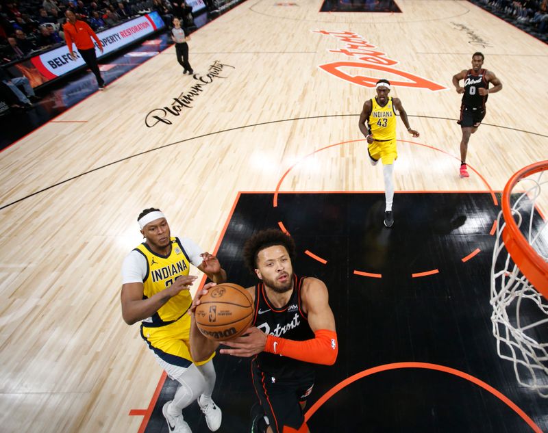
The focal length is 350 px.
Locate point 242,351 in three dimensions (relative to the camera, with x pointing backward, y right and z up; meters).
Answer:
(-1.98, -0.18, -0.77)

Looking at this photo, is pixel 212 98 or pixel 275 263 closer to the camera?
pixel 275 263

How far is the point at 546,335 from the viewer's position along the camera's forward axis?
3.49 m

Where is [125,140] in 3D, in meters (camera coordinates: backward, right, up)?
(-7.70, -3.30, 1.68)

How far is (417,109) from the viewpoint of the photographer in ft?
27.1

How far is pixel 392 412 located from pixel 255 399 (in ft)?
3.97

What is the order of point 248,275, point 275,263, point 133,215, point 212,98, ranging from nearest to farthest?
point 275,263 → point 248,275 → point 133,215 → point 212,98

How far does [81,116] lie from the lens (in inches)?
350

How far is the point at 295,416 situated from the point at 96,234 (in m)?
4.10

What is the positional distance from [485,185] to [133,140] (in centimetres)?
693

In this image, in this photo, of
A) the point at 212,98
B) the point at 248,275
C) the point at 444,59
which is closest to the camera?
the point at 248,275

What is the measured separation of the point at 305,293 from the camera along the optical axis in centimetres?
238

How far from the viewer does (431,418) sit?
117 inches

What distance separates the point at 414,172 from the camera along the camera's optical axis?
19.9ft

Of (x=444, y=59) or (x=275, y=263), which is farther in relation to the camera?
(x=444, y=59)

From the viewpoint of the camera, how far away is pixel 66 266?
15.5 feet

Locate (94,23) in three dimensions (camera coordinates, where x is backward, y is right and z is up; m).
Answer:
(-13.62, -7.04, 7.57)

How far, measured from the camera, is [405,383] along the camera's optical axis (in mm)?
3215

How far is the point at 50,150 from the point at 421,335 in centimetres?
792

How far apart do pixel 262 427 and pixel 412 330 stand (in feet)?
6.06

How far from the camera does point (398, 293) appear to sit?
402 centimetres

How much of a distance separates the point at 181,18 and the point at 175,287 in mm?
16959
